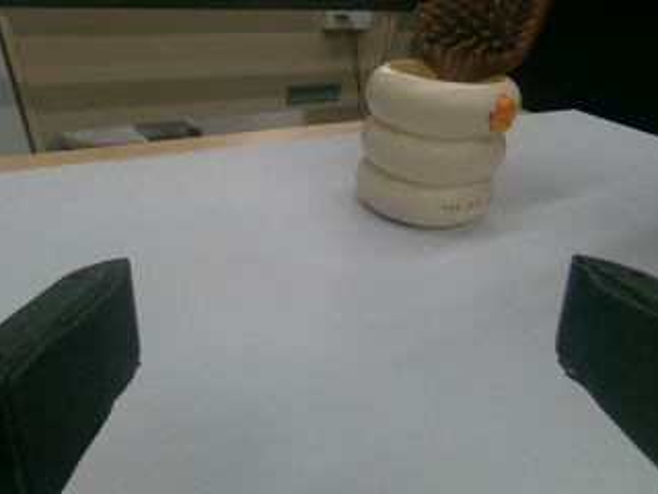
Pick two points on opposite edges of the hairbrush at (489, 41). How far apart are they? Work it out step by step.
True size ≈ 7.8 cm
Edge pixels: (412, 41), (533, 41)
Size in pixels = 533 − 412 = 121 px
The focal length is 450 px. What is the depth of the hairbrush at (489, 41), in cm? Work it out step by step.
Distance = focal length × true size ÷ size in pixels = 450 × 7.8 ÷ 121 = 29.0 cm
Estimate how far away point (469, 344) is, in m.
0.22
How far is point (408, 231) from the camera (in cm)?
31.3
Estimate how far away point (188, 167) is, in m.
0.39
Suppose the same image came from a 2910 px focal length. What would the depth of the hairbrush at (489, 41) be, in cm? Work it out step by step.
Distance = focal length × true size ÷ size in pixels = 2910 × 7.8 ÷ 121 = 187.6 cm
